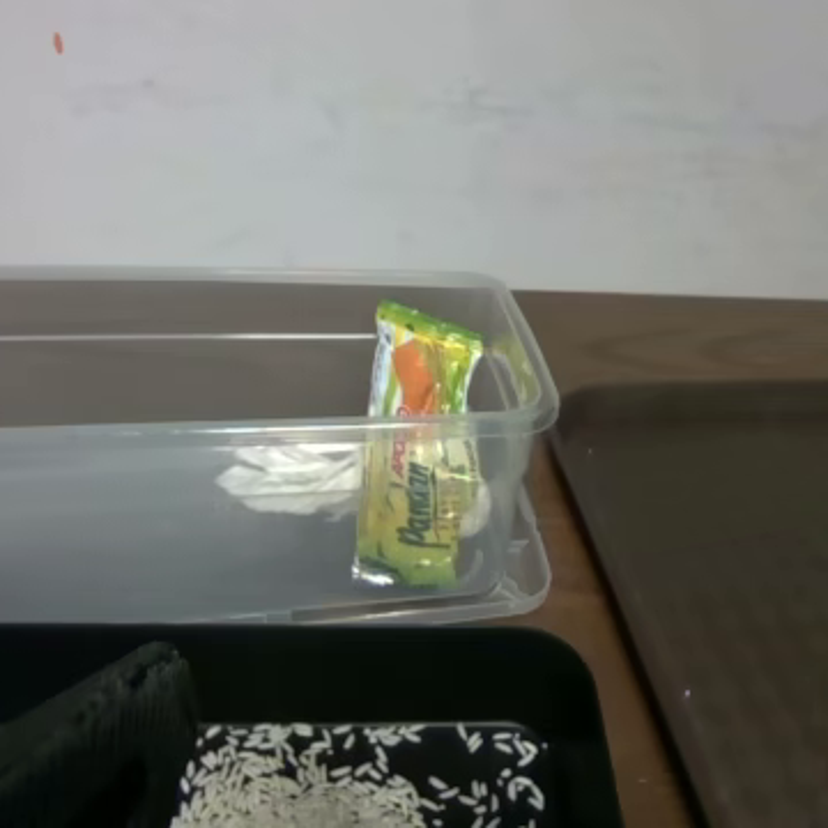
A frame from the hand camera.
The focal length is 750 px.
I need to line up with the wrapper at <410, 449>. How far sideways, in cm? Just about 3.6 cm to the left.
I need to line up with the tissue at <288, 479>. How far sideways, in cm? Just about 7.9 cm to the left.
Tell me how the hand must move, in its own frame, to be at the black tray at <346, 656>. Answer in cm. Shift 5.6 cm to the left, 11.4 cm down and 12.2 cm forward.
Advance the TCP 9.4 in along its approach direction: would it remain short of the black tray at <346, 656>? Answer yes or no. No
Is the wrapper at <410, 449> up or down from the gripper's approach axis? In the gripper frame, the vertical direction toward the wrapper at <410, 449> is down.
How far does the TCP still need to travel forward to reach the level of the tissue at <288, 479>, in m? Roughly 0.157 m ahead of the tips.
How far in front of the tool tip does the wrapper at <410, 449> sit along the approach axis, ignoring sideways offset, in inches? Estimated 6.5 in.
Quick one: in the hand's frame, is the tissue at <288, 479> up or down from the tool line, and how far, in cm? The gripper's vertical error to the tissue at <288, 479>, expressed in its own frame, is 6.5 cm down.
